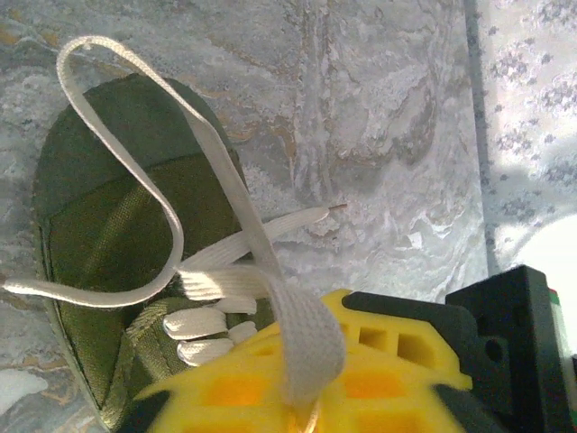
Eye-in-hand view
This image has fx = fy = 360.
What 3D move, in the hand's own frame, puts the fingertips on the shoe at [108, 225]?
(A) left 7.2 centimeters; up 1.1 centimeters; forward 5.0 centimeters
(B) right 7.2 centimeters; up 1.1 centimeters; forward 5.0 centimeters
(A)
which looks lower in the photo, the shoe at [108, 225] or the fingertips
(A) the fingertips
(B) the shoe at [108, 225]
(A)
